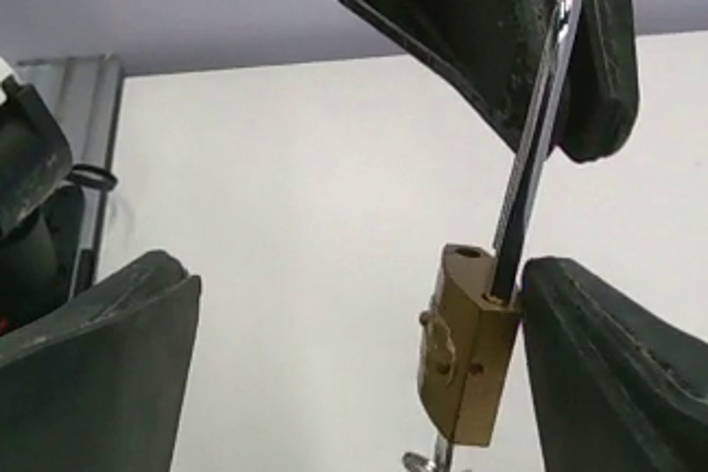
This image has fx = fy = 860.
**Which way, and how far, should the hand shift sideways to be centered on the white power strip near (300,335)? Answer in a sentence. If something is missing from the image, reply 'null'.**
null

**Where in the image do you see the small brass padlock, and how far from the camera (in inches)? If something is missing from the image, reply 'null'.**
(468,350), 5.6 inches

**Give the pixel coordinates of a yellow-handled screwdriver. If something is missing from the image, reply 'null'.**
null

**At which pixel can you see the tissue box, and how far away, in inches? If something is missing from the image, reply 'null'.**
null

